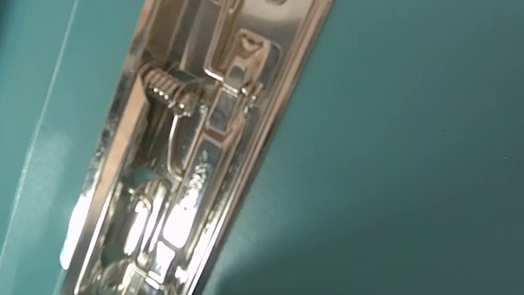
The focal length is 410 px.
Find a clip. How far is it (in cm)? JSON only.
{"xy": [192, 148], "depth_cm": 8.8}
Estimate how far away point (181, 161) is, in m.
0.089
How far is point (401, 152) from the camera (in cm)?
8.0
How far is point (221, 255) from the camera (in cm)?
9.4
